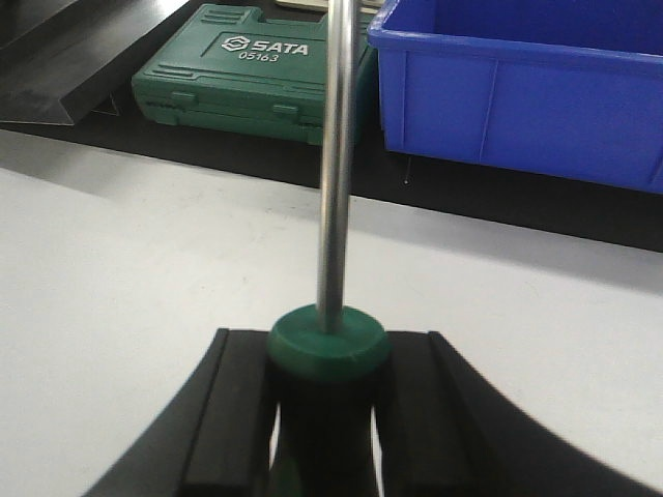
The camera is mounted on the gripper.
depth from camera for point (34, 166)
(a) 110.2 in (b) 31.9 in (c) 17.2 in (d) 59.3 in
b
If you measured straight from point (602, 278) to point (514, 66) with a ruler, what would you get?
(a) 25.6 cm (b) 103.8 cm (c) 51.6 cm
a
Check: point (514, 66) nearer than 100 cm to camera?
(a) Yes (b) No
a
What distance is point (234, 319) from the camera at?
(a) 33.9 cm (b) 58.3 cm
b
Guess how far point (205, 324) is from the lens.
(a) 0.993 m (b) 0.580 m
b
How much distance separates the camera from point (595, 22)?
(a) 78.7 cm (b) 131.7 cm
a
